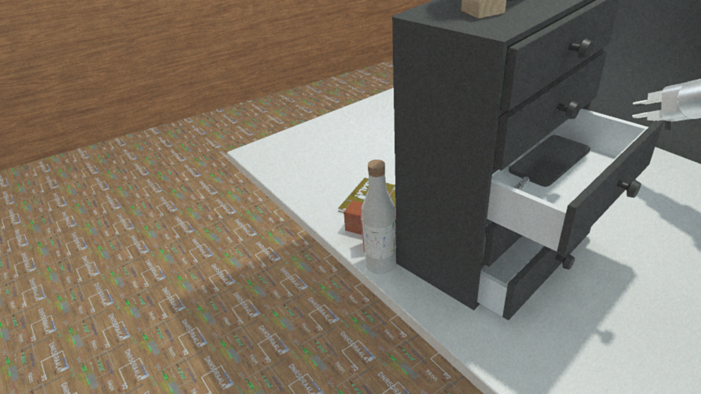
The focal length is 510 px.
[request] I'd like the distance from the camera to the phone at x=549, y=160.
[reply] About 0.88 m from the camera.
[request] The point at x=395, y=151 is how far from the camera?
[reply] Somewhere near 0.84 m.
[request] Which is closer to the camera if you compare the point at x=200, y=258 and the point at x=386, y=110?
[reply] Closer: the point at x=386, y=110
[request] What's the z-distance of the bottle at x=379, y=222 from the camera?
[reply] Estimated at 0.90 m.
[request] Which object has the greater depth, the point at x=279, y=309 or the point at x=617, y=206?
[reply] The point at x=279, y=309, I'd say.
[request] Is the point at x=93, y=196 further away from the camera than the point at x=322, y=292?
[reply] Yes
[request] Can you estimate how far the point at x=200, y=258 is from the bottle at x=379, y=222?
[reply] Best guess: 1.33 m.
